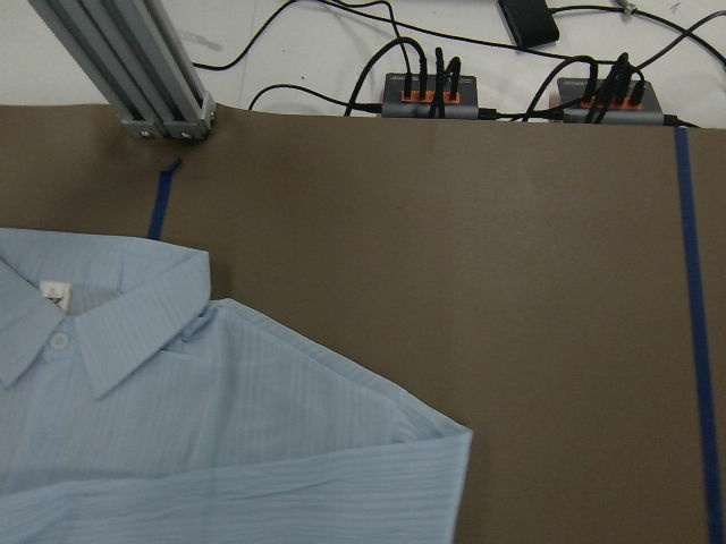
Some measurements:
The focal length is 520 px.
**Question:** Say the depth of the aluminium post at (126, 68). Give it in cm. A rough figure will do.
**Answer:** 35 cm.

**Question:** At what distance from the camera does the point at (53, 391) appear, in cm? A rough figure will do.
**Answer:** 37 cm.

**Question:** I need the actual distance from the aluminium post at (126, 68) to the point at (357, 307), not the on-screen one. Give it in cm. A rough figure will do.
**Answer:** 22 cm.

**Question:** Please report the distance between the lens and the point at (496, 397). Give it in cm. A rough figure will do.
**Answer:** 35 cm.

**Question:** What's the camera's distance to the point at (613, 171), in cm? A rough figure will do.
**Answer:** 40 cm.

